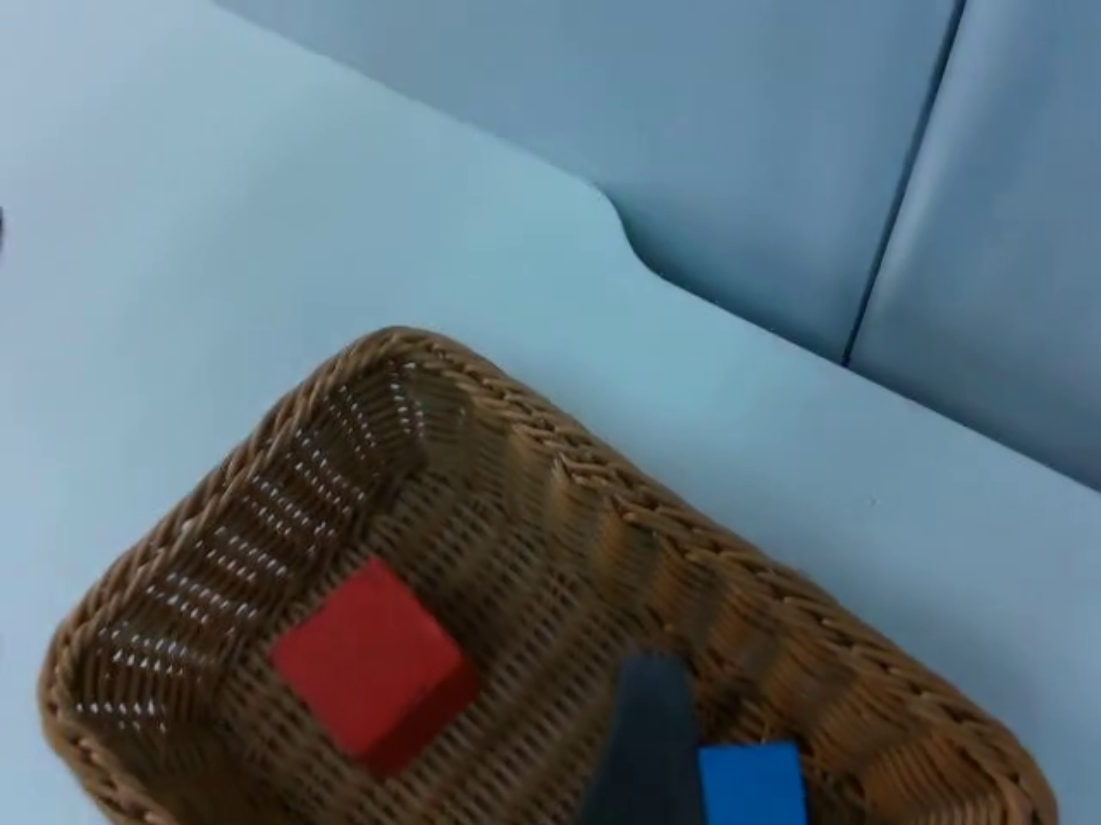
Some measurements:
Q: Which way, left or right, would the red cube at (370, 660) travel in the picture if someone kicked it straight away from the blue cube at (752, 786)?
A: left
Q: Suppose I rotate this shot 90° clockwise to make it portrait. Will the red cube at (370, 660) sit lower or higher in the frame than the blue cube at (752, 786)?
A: higher
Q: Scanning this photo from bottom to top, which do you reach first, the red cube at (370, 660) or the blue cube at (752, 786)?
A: the blue cube
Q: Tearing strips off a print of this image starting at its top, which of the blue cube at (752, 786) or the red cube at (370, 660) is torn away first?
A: the red cube
